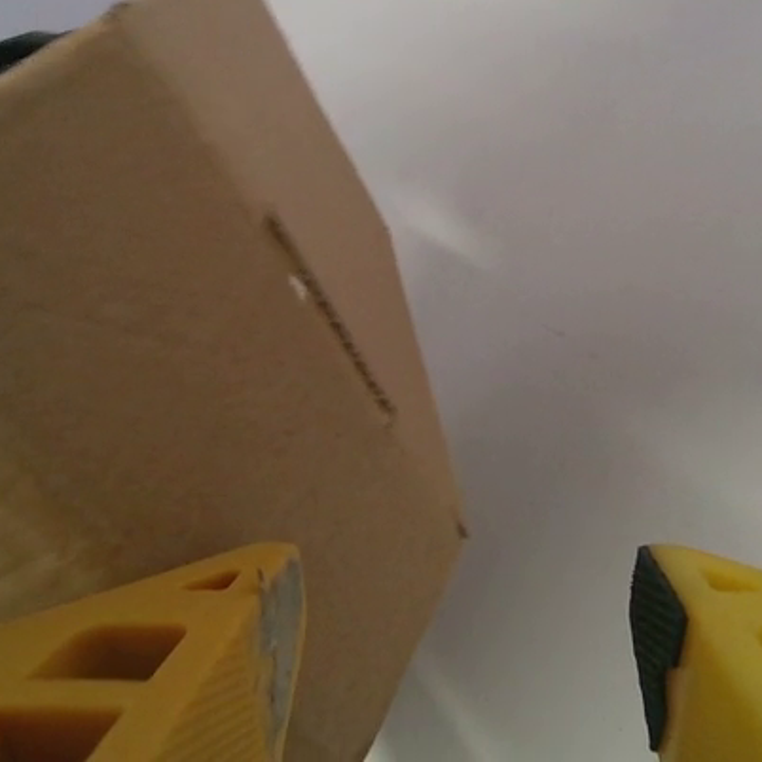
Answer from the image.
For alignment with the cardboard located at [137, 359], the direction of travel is left.
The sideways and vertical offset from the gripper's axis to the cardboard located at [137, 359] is 4.2 cm left and 2.6 cm up.
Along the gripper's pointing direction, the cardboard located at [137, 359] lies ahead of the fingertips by 1.3 cm.
